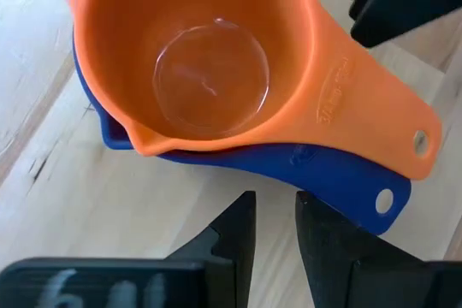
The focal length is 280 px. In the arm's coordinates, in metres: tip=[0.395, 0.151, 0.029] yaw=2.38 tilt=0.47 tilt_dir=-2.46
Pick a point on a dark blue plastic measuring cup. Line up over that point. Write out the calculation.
Dark blue plastic measuring cup: at (321, 172)
Going straight down, the gripper lands at: (269, 201)
Offset right in the picture ≈ 0.012 m
Offset up in the picture ≈ 0.012 m
Picture right, in the arm's axes = (cos(yaw), sin(yaw)) = (cos(2.38), sin(2.38)) = (-0.724, 0.690)
Picture up, in the arm's axes = (-sin(yaw), cos(yaw)) = (-0.690, -0.724)
Move = offset right * picture right + offset up * picture up = 0.012 * (-0.724, 0.690) + 0.012 * (-0.690, -0.724) = (-0.017, 0.000) m
Goal = tip + move = (0.395, 0.151) + (-0.017, 0.000) = (0.378, 0.151) m
Length of the move = sqrt((-0.017)^2 + 0.000^2) = 0.017 m
Lined up already (within 0.02 m)? 0.017 < 0.02, so yes
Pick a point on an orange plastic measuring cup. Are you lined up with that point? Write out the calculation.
Orange plastic measuring cup: at (228, 81)
Going straight down, the gripper lands at: (269, 201)
Offset right in the picture ≈ -0.021 m
Offset up in the picture ≈ 0.057 m
Picture right, in the arm's axes = (cos(yaw), sin(yaw)) = (cos(2.38), sin(2.38)) = (-0.724, 0.690)
Picture up, in the arm's axes = (-sin(yaw), cos(yaw)) = (-0.690, -0.724)
Move = offset right * picture right + offset up * picture up = -0.021 * (-0.724, 0.690) + 0.057 * (-0.690, -0.724) = (-0.024, -0.056) m
Goal = tip + move = (0.395, 0.151) + (-0.024, -0.056) = (0.371, 0.095) m
Length of the move = sqrt((-0.024)^2 + (-0.056)^2) = 0.061 m
Lined up (within 0.02 m)? 0.061 >= 0.02, so no
